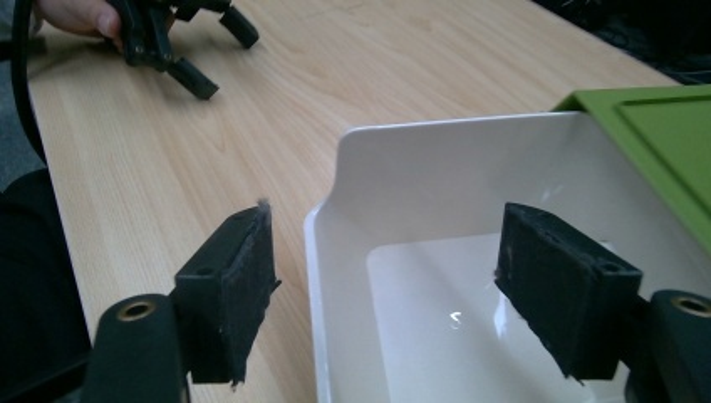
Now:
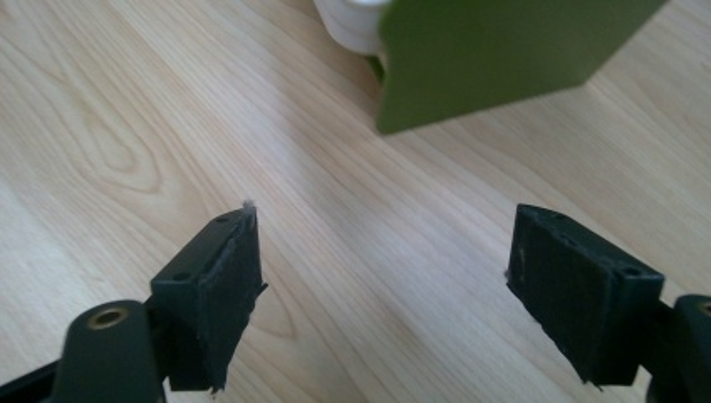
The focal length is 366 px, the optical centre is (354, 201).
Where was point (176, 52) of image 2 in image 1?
[407, 331]
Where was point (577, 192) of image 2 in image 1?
out of view
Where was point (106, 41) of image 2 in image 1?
[360, 316]
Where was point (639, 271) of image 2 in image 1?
on the gripper
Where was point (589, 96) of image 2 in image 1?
out of view
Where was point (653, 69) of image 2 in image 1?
out of view
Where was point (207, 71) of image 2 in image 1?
[430, 352]
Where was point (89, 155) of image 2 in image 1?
out of view
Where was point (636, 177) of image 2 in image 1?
out of view
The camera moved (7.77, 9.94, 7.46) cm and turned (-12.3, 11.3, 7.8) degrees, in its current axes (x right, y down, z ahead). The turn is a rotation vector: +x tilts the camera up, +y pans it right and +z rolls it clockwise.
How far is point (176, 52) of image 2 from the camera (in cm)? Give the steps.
Same point in image 1: (407, 331)
Lens distortion: small
Without the rotation = (407, 331) rotated by (12.3, -11.3, -7.8) degrees = (345, 244)
Shift in y = 244 − 52 = 192 px
Pixels from centre = 244 − 201 = 43 px
Depth = (focal length × move down − pixels from centre × move ahead) ÷ shift = (366 × 9.94 − 43 × 7.46) ÷ 192 = (3638.04 − 320.78) ÷ 192 = 3317.26 ÷ 192 = 17.3 cm
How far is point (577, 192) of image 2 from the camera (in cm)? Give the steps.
Same point in image 1: out of view, so can't triangulate
Depth ≈ 17.4 cm
